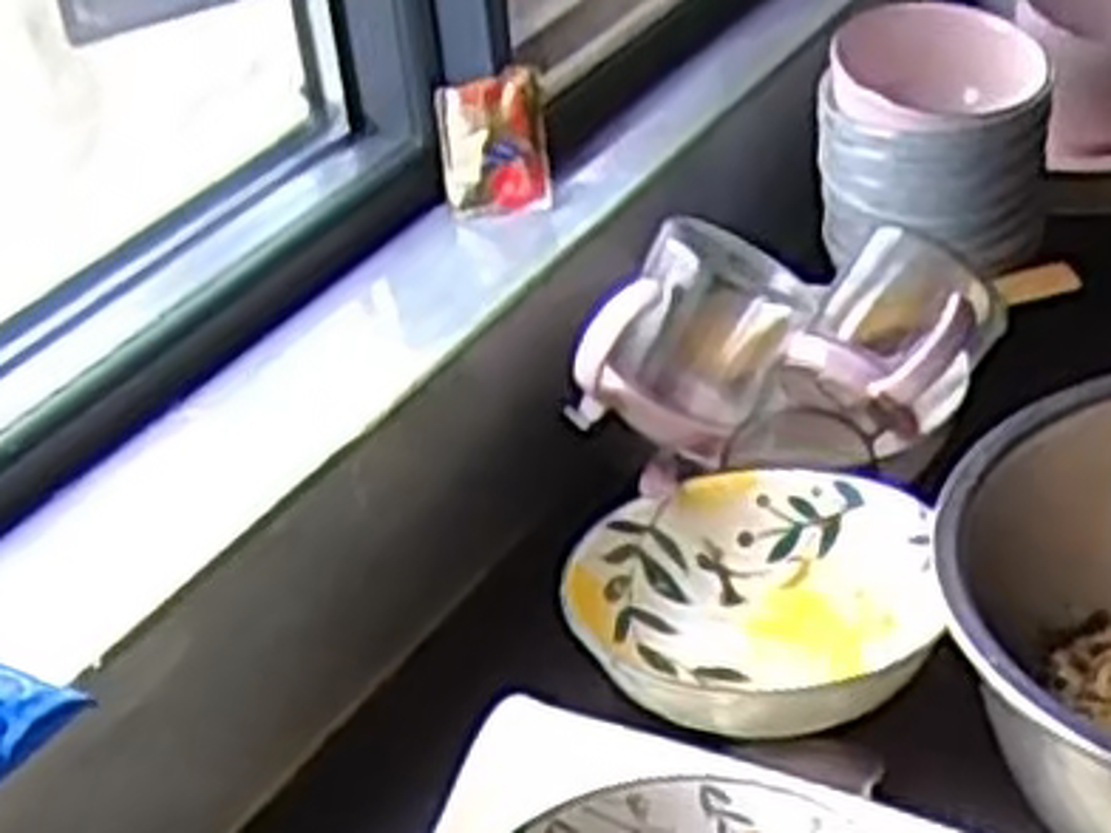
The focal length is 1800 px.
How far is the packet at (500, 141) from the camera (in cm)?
97.0
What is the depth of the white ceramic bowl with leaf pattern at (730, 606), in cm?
83.9
